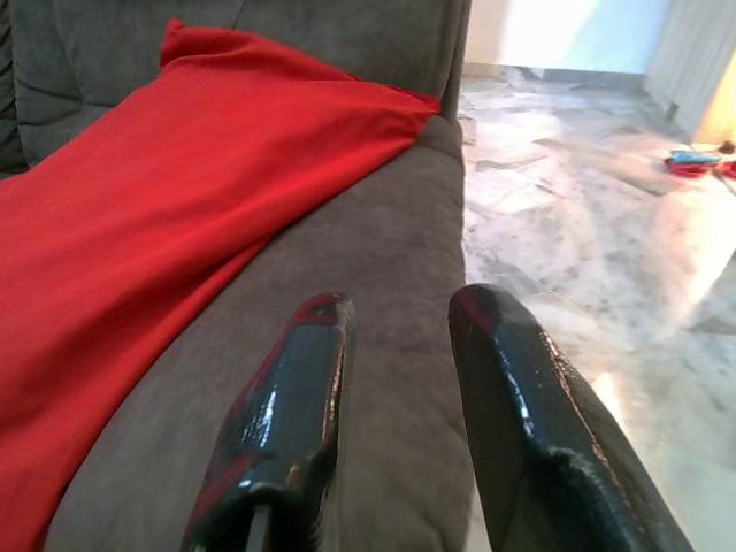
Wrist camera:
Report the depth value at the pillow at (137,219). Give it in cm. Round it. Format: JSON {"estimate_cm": 40}
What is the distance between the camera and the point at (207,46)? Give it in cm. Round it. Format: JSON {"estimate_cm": 63}
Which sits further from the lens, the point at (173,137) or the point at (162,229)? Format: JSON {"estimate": "point at (173,137)"}
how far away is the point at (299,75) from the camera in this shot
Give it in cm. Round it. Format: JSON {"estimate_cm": 61}
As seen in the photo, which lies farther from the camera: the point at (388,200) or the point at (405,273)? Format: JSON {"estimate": "point at (388,200)"}
